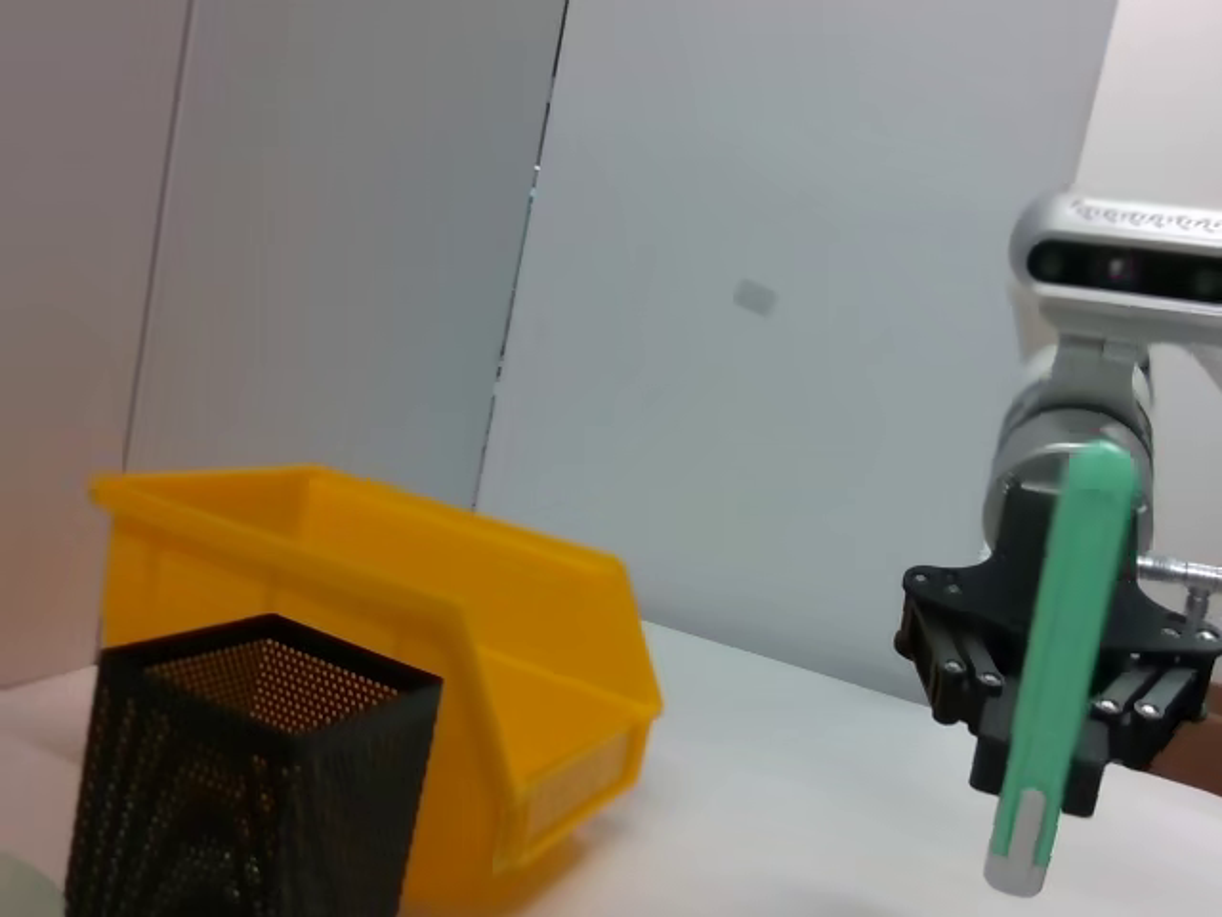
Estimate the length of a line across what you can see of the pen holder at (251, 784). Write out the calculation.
True size: about 9.9 cm
Edges: (83, 766), (428, 766)
Apparent size = 428 - 83 = 345 px
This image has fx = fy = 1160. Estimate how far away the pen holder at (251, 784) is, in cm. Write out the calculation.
Depth = focal length * true size / apparent size = 1160 * 9.9 / 345 = 33.3 cm
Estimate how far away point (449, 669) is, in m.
0.421
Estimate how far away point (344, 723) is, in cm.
31.8
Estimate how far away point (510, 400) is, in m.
0.973
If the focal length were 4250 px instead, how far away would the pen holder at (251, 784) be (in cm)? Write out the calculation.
Depth = focal length * true size / apparent size = 4250 * 9.9 / 345 = 122.0 cm
